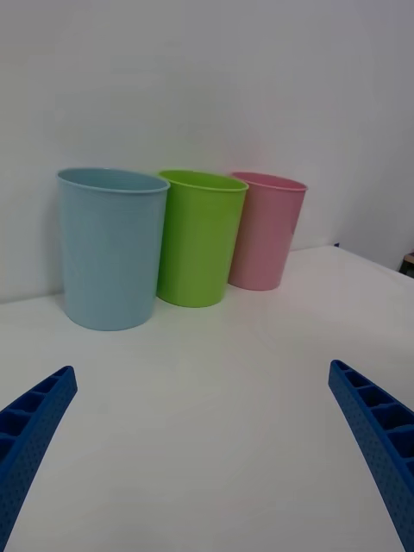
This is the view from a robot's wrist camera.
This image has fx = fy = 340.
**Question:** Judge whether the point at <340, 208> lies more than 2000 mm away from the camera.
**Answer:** no

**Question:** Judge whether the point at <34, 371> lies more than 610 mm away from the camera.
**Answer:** no

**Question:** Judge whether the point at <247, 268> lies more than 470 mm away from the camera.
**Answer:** yes

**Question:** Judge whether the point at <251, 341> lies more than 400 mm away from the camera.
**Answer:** yes

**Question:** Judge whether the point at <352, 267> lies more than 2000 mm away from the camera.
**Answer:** no

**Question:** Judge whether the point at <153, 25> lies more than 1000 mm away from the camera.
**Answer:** no

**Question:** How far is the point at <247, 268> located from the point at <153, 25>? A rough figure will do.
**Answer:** approx 455 mm

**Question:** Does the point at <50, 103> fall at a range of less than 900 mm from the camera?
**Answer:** yes

